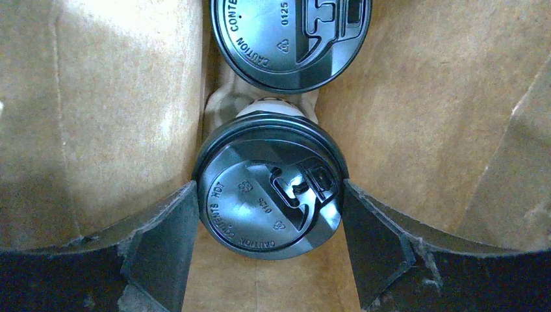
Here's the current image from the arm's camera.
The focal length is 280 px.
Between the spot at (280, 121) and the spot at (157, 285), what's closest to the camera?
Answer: In the depth comparison of the spot at (280, 121) and the spot at (157, 285), the closer one is the spot at (157, 285).
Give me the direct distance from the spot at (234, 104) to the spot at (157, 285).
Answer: The actual distance between the spot at (234, 104) and the spot at (157, 285) is close to 6.7 inches.
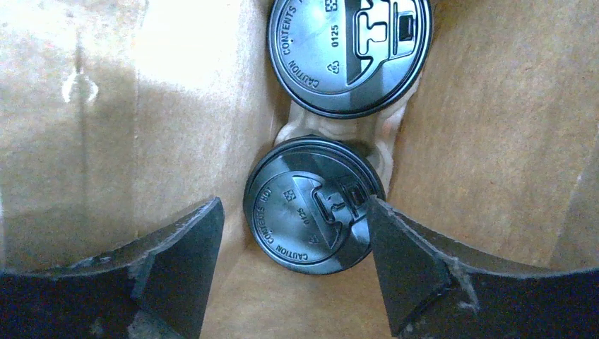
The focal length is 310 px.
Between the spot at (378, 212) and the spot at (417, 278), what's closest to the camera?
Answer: In the depth comparison of the spot at (378, 212) and the spot at (417, 278), the closer one is the spot at (417, 278).
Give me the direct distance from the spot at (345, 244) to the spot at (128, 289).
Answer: The actual distance between the spot at (345, 244) and the spot at (128, 289) is close to 4.7 inches.
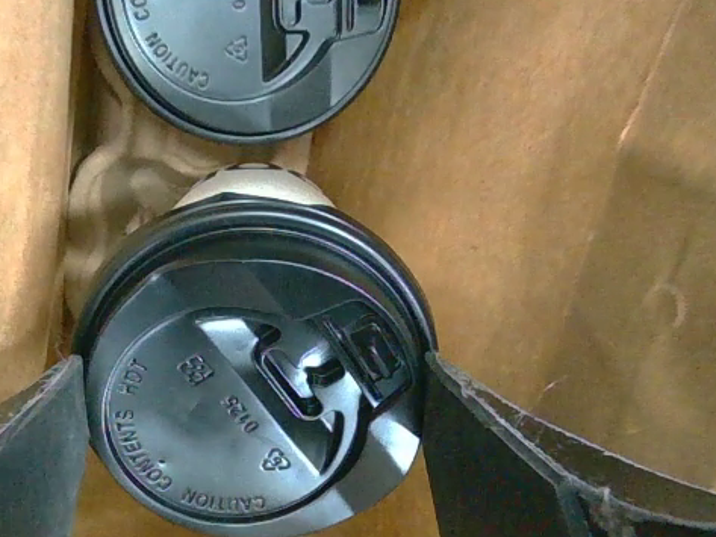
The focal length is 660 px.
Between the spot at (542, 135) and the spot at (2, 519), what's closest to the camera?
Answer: In the depth comparison of the spot at (542, 135) and the spot at (2, 519), the closer one is the spot at (2, 519).
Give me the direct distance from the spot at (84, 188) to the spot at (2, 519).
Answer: The actual distance between the spot at (84, 188) and the spot at (2, 519) is close to 6.6 inches.
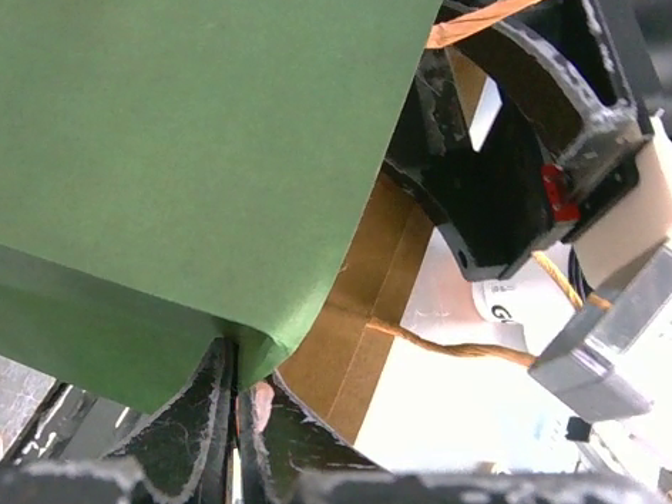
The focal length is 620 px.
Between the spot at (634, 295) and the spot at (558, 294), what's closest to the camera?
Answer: In the depth comparison of the spot at (634, 295) and the spot at (558, 294), the closer one is the spot at (634, 295).
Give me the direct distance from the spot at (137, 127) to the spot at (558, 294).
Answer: The actual distance between the spot at (137, 127) and the spot at (558, 294) is close to 19.1 inches.
